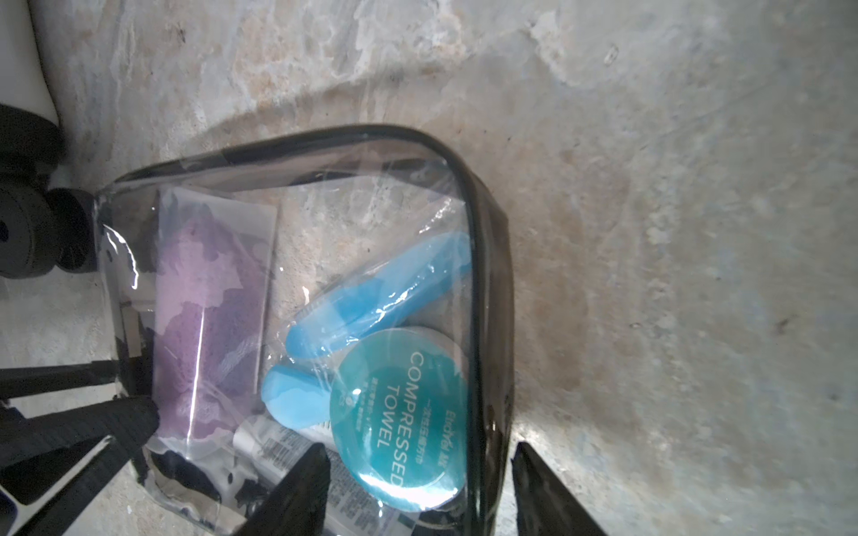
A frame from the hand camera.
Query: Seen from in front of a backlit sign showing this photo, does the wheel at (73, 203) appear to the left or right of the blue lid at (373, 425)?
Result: left
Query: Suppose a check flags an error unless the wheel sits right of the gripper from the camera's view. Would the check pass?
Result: no
